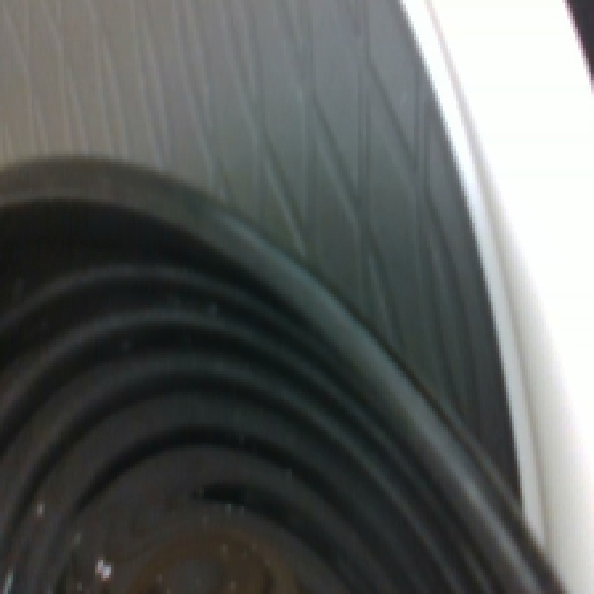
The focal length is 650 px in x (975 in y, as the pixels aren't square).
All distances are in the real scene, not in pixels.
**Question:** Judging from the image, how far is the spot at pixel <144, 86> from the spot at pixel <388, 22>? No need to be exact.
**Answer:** 2 inches.

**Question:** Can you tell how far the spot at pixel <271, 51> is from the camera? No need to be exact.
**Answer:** 4 inches.

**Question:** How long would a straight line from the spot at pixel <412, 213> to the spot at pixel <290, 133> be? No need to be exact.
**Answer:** 1 inch.

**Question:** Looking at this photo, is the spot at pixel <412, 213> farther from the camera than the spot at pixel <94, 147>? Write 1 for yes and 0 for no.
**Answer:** 0

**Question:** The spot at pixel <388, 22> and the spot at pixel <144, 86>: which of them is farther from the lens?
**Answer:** The spot at pixel <144, 86>.

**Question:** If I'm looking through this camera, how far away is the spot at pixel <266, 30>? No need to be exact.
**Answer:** 4 inches.

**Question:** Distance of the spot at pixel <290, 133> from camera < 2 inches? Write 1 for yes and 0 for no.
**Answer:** 0

